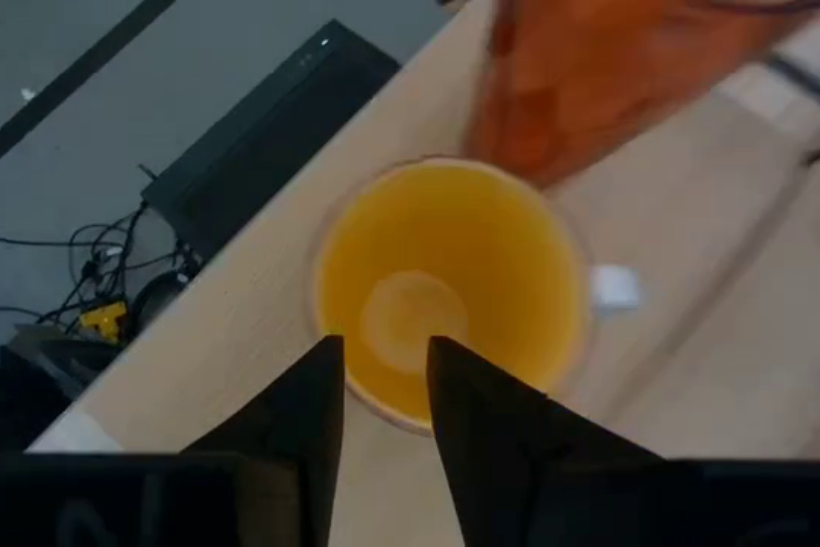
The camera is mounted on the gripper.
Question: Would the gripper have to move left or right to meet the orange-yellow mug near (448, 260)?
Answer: Right, that's it.

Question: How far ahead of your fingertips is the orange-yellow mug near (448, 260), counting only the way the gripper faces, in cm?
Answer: Roughly 7.5 cm.

